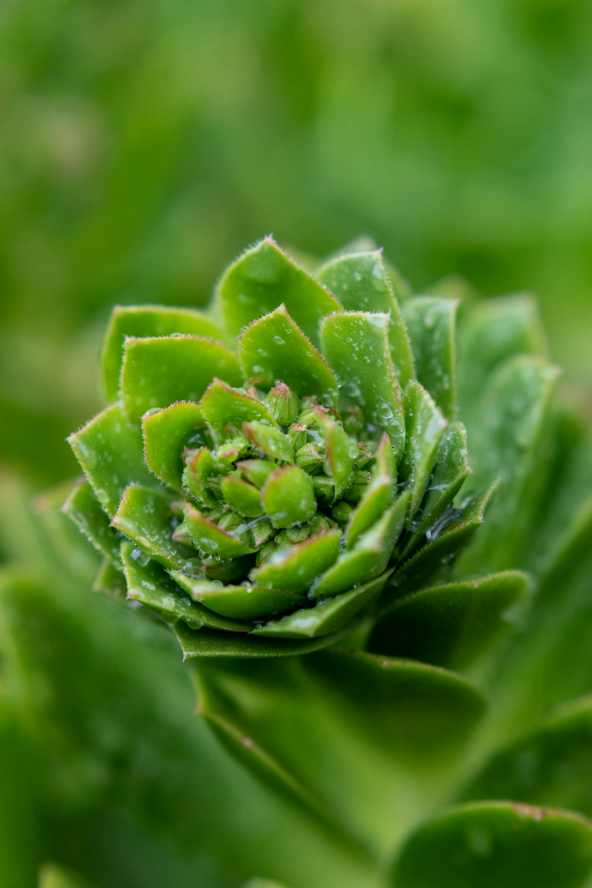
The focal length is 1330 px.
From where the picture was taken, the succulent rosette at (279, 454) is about one hundred thirty-five millimetres away.
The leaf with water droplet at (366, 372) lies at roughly one hundred forty-one millimetres from the camera.
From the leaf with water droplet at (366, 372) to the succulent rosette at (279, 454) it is fourteen millimetres.
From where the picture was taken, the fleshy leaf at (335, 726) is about one hundred sixty-nine millimetres away.
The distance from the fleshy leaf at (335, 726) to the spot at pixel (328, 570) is forty-seven millimetres.
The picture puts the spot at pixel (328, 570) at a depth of one hundred twenty-eight millimetres.
